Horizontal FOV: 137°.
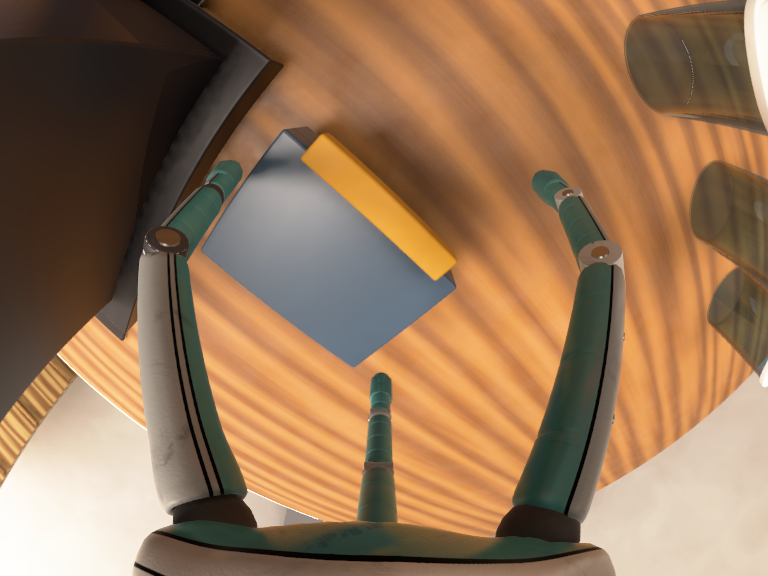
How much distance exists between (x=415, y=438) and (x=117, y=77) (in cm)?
46.8

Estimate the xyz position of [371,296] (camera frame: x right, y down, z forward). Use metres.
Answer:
(-0.008, 0.005, 0.202)

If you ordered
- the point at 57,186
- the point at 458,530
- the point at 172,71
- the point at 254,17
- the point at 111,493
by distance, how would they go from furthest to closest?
1. the point at 111,493
2. the point at 458,530
3. the point at 254,17
4. the point at 172,71
5. the point at 57,186

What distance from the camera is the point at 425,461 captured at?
0.44 metres

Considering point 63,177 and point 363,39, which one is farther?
point 363,39

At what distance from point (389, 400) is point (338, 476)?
37.4 centimetres

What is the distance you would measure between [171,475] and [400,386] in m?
0.33

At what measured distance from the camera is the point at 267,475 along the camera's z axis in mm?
493

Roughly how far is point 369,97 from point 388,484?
239 millimetres

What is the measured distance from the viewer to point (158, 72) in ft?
0.38

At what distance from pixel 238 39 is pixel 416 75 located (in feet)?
0.42

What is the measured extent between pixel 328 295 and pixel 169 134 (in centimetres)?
16.9

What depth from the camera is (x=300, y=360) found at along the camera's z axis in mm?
334

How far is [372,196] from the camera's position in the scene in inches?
6.16

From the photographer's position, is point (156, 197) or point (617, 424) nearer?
point (156, 197)

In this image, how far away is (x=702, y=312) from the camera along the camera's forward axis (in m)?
0.29

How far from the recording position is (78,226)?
0.453ft

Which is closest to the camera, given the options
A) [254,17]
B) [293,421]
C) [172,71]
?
[172,71]

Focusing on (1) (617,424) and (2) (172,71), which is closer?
(2) (172,71)

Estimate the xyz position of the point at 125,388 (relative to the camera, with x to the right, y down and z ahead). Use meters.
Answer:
(-0.438, 0.170, 0.400)

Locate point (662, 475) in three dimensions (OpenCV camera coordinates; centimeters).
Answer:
(171.2, 115.3, 119.0)

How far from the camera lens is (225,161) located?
14.3cm

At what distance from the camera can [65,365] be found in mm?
970
